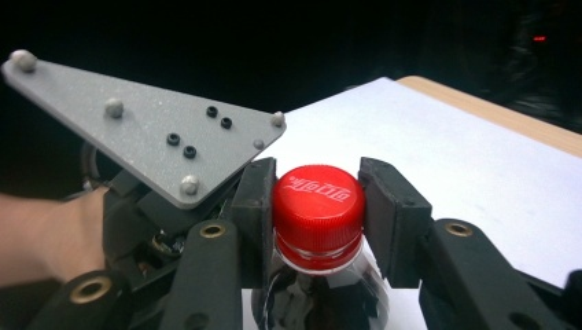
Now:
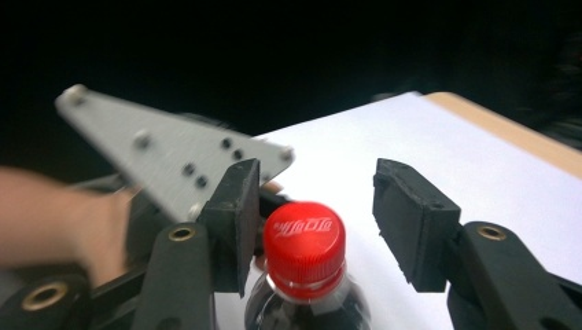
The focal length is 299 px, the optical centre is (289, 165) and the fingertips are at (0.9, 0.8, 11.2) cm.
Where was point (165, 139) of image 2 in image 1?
[141, 109]
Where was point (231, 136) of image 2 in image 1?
[216, 105]
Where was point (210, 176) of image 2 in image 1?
[199, 147]
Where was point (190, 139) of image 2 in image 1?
[170, 109]
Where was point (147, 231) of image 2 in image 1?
[128, 227]
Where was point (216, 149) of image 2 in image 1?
[201, 118]
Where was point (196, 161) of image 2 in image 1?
[181, 131]
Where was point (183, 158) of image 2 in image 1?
[165, 129]
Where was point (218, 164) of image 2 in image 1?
[206, 133]
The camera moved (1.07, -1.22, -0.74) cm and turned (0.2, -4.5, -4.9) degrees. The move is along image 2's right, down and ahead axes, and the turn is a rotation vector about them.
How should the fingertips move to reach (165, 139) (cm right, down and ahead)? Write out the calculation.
Match in image 1: (141, 109)
Lens distortion: small
With the camera's turn undone = (141, 109) rotated by (-0.2, 4.5, 4.9) degrees = (174, 101)
Shift in y = 101 - 139 = -38 px
Pixels from centre = 101 - 165 = -64 px
Depth = (focal length × move down - pixels from centre × move ahead) / shift = (299 × (-1.22) - (-64) × (-0.74)) / (-38) = (-364.78 - 47.36) / (-38) = -412.14 / (-38) = 10.8 cm
Right of the camera = (x - centre x) × depth / focal length = (165 - 289) × 10.8 / 299 = -4.5 cm
Down from the camera = (y - centre y) × depth / focal length = (139 - 165) × 10.8 / 299 = -0.9 cm
Offset = (right, down, depth) - fingertips = (-4.5, -0.9, 10.8) - (0.9, 0.8, 11.2) = (-5.4, -1.7, -0.4) cm
Would closing now pinch that exact spot? no
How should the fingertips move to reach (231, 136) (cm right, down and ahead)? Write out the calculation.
Match in image 1: (216, 105)
Lens distortion: small
With the camera's turn undone = (216, 105) rotated by (-0.2, 4.5, 4.9) degrees = (246, 102)
Shift in y = 102 - 136 = -34 px
Pixels from centre = 102 - 165 = -63 px
Depth = (focal length × move down - pixels from centre × move ahead) / shift = (299 × (-1.22) - (-63) × (-0.74)) / (-34) = (-364.78 - 46.62) / (-34) = -411.4 / (-34) = 12.1 cm
Right of the camera = (x - centre x) × depth / focal length = (231 - 289) × 12.1 / 299 = -2.3 cm
Down from the camera = (y - centre y) × depth / focal length = (136 - 165) × 12.1 / 299 = -1.2 cm
Offset = (right, down, depth) - fingertips = (-2.3, -1.2, 12.1) - (0.9, 0.8, 11.2) = (-3.2, -2.0, 0.9) cm
Would closing now pinch that exact spot? maybe
